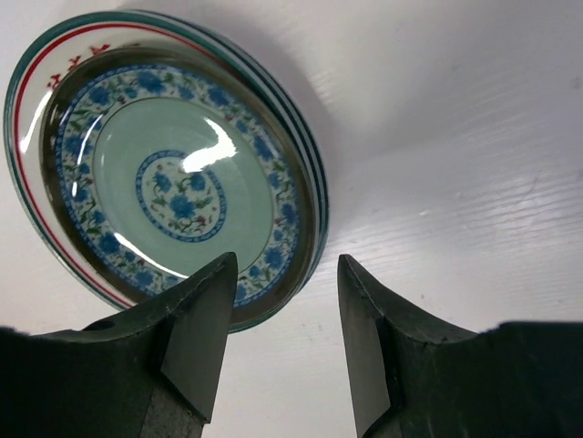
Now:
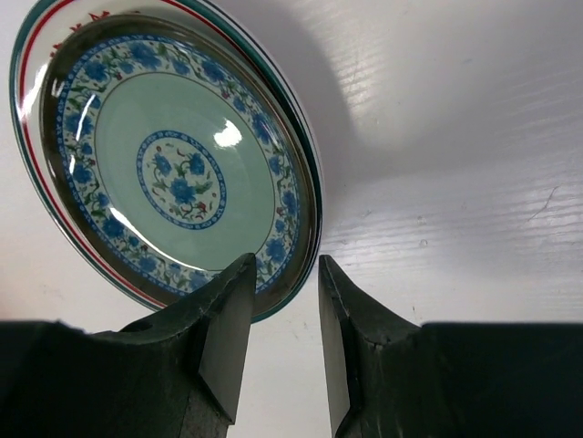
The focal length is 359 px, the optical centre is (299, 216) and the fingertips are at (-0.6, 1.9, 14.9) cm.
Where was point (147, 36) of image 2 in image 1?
[155, 66]
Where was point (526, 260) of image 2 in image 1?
[520, 238]
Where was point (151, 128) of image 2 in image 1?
[153, 148]
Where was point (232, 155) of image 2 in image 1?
[233, 172]
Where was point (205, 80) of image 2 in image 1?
[209, 105]
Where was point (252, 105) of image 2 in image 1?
[255, 127]
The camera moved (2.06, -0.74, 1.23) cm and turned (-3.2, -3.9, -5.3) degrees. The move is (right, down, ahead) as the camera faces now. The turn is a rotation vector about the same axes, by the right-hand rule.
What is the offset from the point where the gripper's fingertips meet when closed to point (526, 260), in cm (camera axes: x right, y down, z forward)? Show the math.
In image 1: (520, 238)
Lens distortion: small
With the camera's turn undone = (520, 238) rotated by (3.2, 3.9, 5.3) degrees = (552, 241)
Disparity in x = 552 − 526 = 26 px
Pixels from centre = 552 − 299 = 253 px
Depth = (focal length × move right − pixels from centre × move ahead) / disparity = (359 × 2.06 − 253 × 1.23) / 26 = (739.54 − 311.19) / 26 = 428.35 / 26 = 16.5 cm
Right of the camera ≈ 10.6 cm
Down from the camera ≈ 2.1 cm
From the fingertips = (right, down, depth) − fingertips = (10.6, 2.1, 16.5) − (-0.6, 1.9, 14.9) = (11.2, 0.2, 1.6) cm
Between the fingers? no
